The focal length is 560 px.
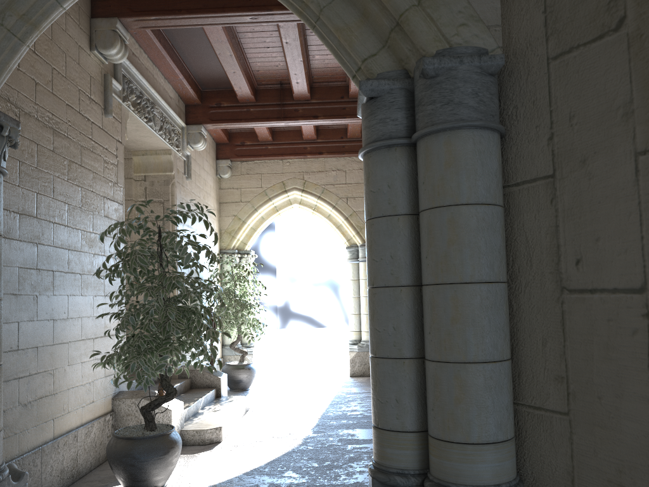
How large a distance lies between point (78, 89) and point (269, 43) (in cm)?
205

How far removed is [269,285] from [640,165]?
323 inches

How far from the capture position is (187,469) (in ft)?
11.4

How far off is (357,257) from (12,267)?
5267 mm

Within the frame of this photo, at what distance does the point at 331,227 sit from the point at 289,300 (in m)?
2.07

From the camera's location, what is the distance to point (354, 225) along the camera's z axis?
7528 millimetres

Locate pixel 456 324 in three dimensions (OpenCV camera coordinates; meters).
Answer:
(0.39, 0.16, 1.65)

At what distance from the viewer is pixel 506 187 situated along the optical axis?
179cm

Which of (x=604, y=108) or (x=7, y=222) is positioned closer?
(x=604, y=108)

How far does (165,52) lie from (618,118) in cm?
422

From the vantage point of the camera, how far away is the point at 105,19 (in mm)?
3722

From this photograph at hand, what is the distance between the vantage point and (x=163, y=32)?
4.72 meters

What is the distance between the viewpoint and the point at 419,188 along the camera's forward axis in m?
1.78

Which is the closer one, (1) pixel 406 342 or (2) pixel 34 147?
(1) pixel 406 342

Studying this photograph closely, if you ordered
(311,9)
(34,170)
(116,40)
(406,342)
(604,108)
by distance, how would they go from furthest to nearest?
(116,40)
(34,170)
(311,9)
(406,342)
(604,108)

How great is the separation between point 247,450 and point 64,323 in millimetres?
1490

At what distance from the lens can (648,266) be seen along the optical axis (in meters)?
1.37

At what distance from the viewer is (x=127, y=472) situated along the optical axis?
298 cm

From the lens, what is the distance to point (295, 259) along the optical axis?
9400 mm

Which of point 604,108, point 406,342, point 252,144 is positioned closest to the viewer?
point 604,108

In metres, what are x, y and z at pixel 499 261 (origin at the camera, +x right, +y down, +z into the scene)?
(0.52, -0.02, 1.67)

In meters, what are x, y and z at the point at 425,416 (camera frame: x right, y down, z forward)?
(0.32, 0.47, 1.79)

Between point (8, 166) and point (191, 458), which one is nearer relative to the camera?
point (8, 166)
